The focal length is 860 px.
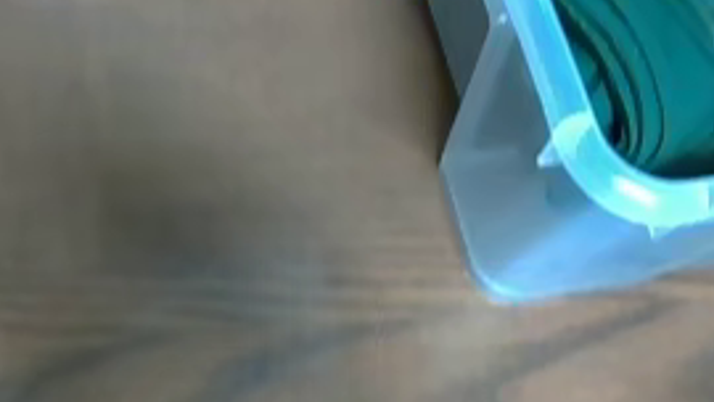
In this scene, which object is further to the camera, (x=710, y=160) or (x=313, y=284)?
(x=313, y=284)

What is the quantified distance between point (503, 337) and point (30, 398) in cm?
19.7

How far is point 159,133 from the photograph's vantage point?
382 millimetres

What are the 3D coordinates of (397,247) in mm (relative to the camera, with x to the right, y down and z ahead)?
(16, 20, 384)

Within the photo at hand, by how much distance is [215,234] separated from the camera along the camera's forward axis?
36.7 centimetres

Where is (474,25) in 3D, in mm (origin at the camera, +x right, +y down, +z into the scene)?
(47, -74, 378)

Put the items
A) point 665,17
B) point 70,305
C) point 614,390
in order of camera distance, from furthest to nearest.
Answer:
point 614,390 > point 70,305 > point 665,17

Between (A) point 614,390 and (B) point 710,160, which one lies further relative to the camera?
(A) point 614,390

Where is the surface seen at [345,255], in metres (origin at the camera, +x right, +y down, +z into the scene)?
(-0.007, 0.024, 0.376)

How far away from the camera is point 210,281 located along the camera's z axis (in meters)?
0.358

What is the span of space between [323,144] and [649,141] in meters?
0.149

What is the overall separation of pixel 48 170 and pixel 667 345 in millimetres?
278

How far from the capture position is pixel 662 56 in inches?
11.80

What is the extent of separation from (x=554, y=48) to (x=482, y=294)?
0.140 meters

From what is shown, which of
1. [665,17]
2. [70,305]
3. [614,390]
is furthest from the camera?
[614,390]

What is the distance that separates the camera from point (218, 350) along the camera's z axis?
346 mm

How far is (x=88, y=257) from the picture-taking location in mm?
350

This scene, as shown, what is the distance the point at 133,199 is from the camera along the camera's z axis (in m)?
0.365

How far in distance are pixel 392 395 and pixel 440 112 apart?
13.9 cm

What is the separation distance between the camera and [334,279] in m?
0.370

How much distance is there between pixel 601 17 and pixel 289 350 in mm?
170

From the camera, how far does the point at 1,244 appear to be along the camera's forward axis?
13.54 inches

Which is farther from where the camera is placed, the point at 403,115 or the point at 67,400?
the point at 403,115
